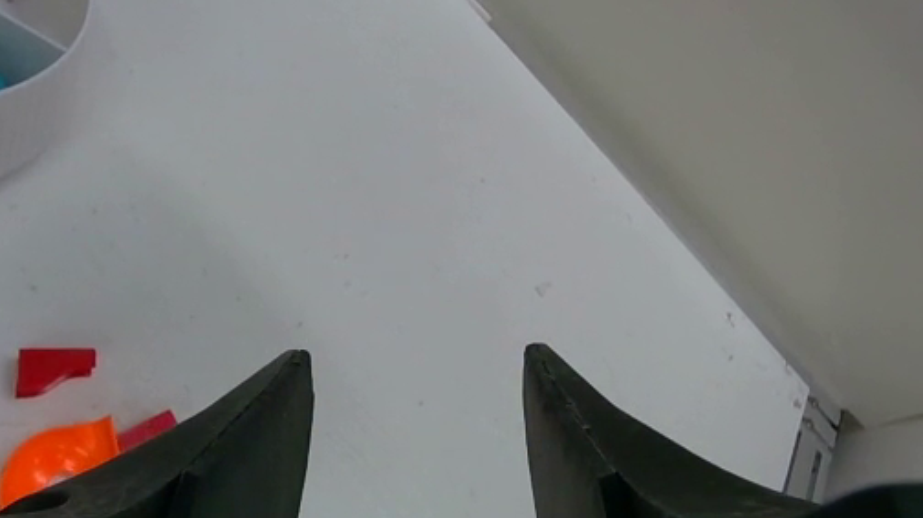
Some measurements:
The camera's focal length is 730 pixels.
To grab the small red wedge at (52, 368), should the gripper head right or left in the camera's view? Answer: left
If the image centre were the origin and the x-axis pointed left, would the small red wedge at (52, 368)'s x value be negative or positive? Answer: positive
